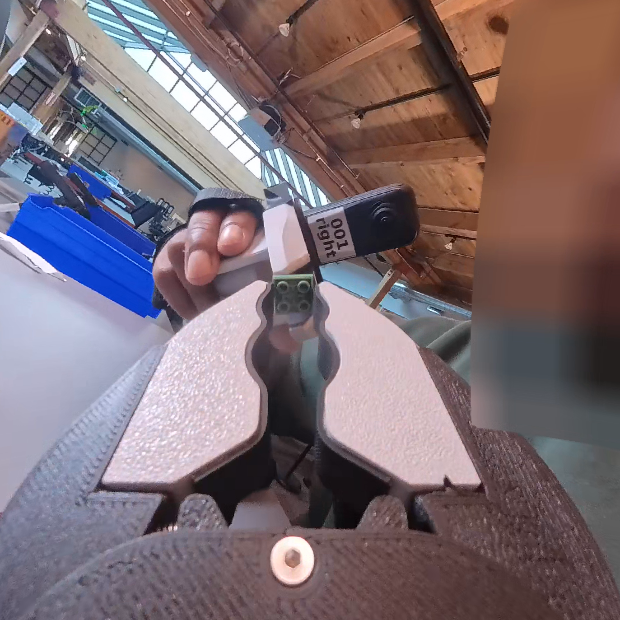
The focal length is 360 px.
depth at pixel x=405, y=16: 304 cm.
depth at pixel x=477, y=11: 240 cm.
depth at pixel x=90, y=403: 31 cm.
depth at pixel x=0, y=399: 24 cm.
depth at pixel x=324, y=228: 28 cm.
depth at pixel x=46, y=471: 6 cm.
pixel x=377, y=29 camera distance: 331 cm.
